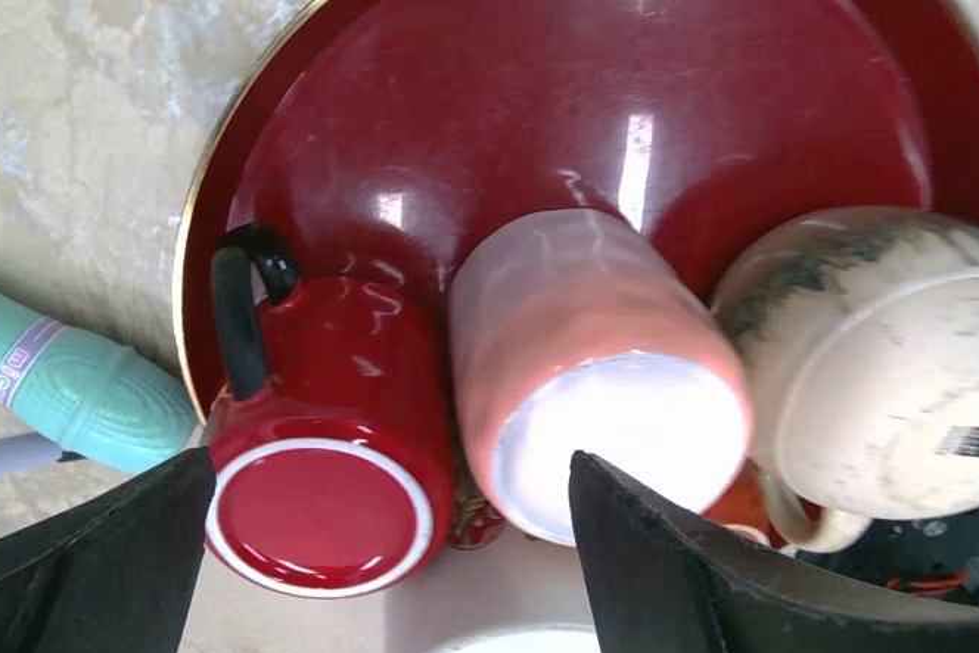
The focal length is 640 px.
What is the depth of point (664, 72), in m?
0.21
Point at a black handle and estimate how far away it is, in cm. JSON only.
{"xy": [252, 246], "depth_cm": 21.3}
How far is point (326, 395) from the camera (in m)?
0.18
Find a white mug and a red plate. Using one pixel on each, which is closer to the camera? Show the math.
White mug: pixel (878, 302), depth ≈ 17.7 cm
Red plate: pixel (435, 117), depth ≈ 21.3 cm
Depths: 17.7 < 21.3
Closer: white mug
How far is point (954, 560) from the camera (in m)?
0.33
